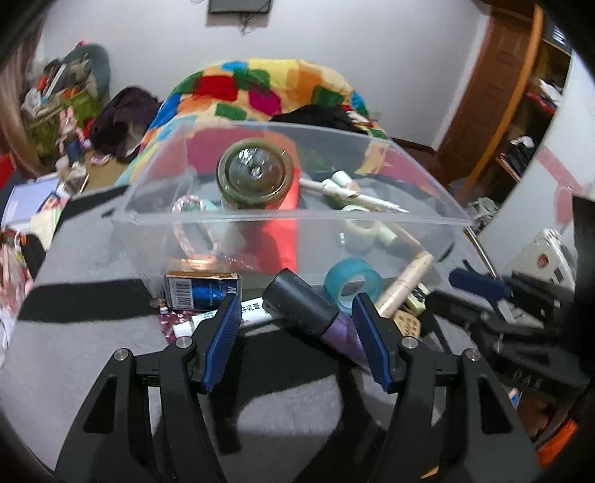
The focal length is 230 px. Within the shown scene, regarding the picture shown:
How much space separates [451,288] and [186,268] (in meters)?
0.24

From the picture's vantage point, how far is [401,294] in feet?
0.49

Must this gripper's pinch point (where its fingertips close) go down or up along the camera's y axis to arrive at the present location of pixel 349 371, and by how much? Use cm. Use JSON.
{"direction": "down", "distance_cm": 5.0}

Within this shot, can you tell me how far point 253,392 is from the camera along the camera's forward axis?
0.11m

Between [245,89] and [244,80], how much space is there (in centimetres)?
4.7

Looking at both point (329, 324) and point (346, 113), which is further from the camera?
point (346, 113)

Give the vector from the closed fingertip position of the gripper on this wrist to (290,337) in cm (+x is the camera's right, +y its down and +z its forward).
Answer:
(-0.5, 2.9, 1.0)

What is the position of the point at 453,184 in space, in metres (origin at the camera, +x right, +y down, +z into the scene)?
(1.279, -0.455, 1.519)

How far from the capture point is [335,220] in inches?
4.81

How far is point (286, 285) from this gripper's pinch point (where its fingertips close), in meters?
0.01

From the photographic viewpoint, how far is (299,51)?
120.9 cm

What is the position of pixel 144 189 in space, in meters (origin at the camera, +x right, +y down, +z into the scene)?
(-0.097, -0.032, 0.118)

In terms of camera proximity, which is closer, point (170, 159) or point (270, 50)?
point (170, 159)

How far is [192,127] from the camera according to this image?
0.20 meters

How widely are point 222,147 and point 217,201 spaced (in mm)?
60

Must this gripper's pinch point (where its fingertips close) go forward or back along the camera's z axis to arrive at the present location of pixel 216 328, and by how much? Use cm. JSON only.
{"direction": "back", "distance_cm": 4.6}

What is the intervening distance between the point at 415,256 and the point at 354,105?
0.92 meters

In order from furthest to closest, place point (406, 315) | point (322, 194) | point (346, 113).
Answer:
1. point (346, 113)
2. point (322, 194)
3. point (406, 315)

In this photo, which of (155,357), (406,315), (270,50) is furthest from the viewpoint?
(270,50)

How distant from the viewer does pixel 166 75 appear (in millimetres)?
1084

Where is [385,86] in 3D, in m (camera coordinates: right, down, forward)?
(0.739, -1.297, 1.500)

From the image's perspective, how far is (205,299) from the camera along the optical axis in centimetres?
13.7

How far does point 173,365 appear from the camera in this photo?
6.0 centimetres

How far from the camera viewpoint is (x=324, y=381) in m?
0.12

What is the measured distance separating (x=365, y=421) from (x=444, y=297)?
95mm

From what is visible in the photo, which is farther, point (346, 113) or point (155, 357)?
point (346, 113)

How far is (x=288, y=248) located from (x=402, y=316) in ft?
0.32
